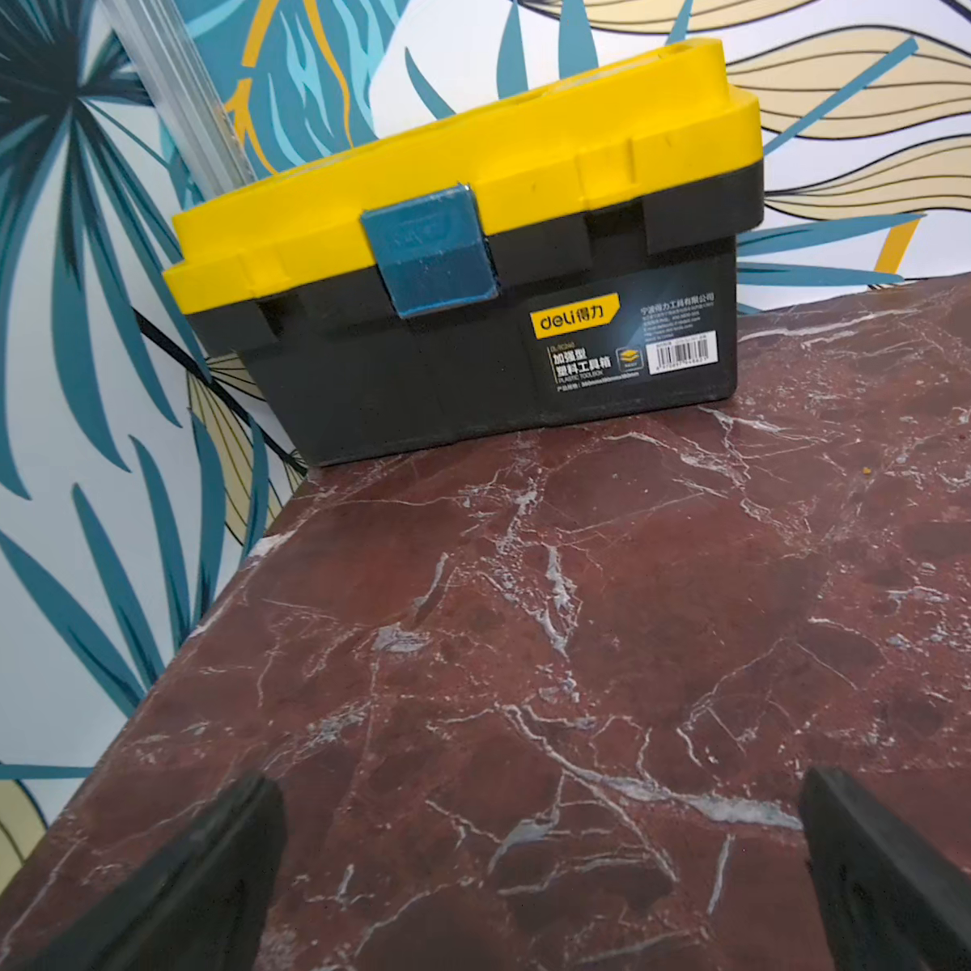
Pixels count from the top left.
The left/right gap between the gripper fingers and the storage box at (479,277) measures 3.5 cm left.
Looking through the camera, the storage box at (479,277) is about 31.0 cm away.
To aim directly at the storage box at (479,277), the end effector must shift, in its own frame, up.
